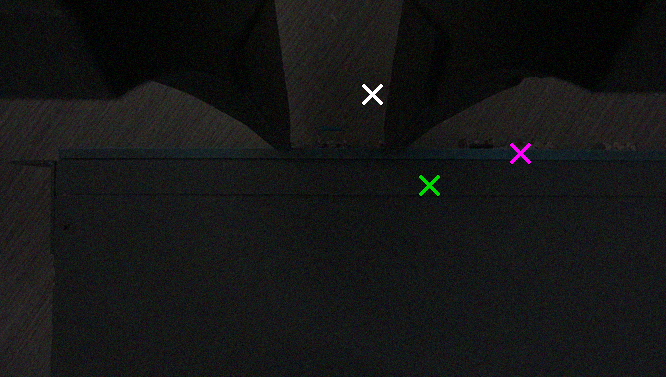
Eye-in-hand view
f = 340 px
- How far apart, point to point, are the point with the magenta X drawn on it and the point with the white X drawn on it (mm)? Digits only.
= 83
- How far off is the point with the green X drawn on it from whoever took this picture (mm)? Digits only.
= 147
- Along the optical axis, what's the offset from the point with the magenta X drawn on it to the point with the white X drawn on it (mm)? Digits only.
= 43
